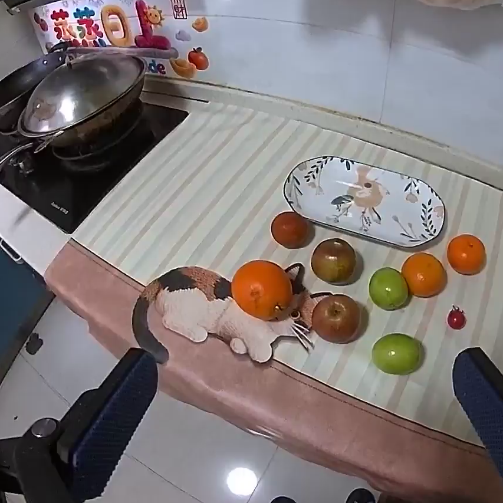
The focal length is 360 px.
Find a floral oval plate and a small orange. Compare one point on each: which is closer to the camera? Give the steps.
Floral oval plate: at (371, 202), depth ≈ 62.0 cm
Small orange: at (423, 273), depth ≈ 49.0 cm
Depths: 49.0 < 62.0
Answer: small orange
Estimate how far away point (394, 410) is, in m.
0.426
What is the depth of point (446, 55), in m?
0.511
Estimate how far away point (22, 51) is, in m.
0.888
